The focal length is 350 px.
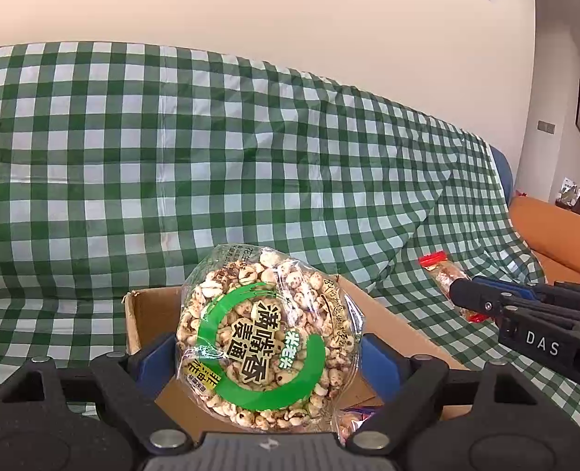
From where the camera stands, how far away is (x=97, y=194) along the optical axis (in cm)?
47.5

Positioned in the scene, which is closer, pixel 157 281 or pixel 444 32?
pixel 157 281

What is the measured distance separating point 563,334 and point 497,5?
1.836 m

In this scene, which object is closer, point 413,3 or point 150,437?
point 150,437

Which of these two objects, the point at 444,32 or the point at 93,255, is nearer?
the point at 93,255

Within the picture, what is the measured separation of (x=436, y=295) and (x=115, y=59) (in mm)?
828

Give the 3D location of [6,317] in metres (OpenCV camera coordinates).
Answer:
(-0.424, 0.117, 0.379)

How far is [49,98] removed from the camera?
0.419m

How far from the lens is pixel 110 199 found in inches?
19.29

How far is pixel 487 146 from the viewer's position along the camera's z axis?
3.867 feet

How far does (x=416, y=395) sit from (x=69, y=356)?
0.444 metres

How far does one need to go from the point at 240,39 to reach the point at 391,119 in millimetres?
421

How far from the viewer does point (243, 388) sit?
0.392 ft

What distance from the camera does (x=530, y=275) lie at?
0.927 m

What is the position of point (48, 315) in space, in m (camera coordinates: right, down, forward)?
(-0.364, 0.117, 0.418)

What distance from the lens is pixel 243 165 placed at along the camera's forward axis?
61.0cm

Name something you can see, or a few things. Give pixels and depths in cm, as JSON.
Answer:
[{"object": "round puffed-grain snack pack", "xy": [266, 343], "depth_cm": 12.6}]

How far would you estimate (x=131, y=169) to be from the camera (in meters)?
0.510
